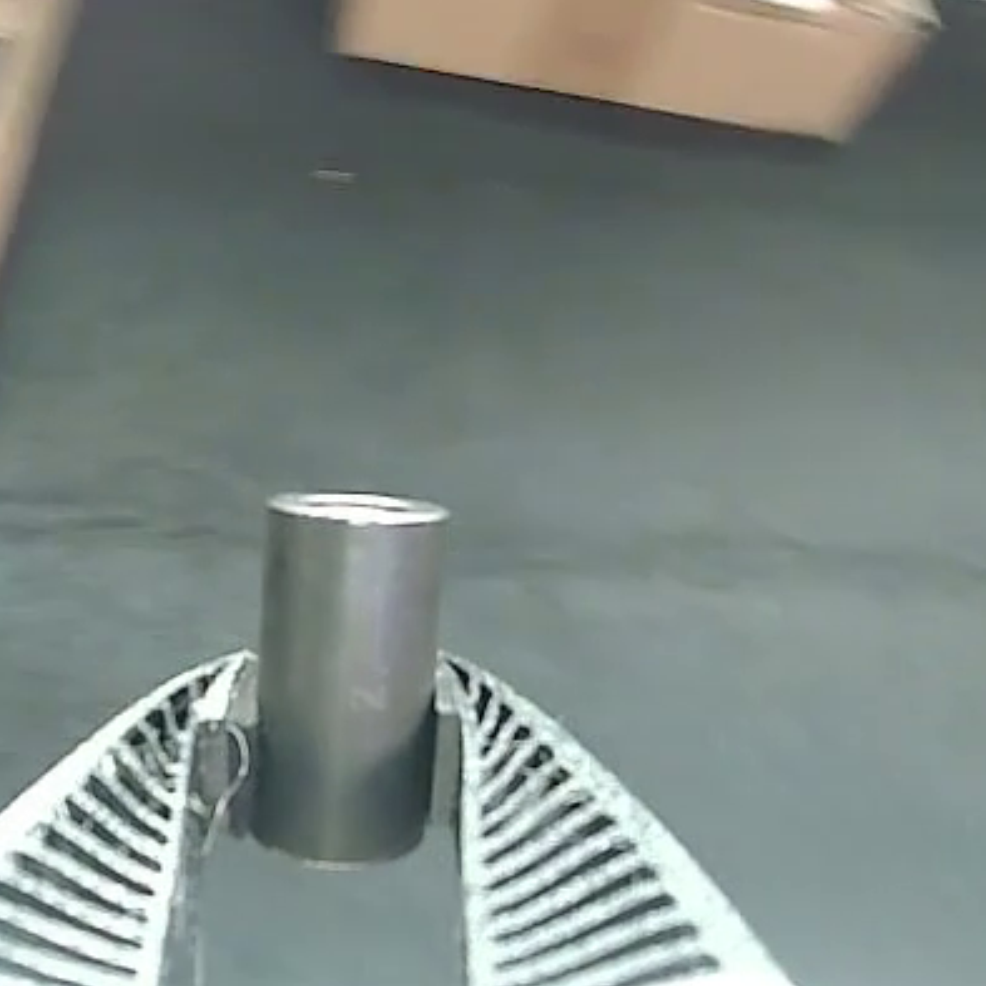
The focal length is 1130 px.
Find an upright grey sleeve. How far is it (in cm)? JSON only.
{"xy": [349, 651], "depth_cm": 11.6}
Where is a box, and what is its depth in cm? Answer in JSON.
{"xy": [630, 26], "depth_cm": 38.3}
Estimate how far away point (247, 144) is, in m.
0.362
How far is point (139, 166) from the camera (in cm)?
34.6
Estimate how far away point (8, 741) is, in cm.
24.8
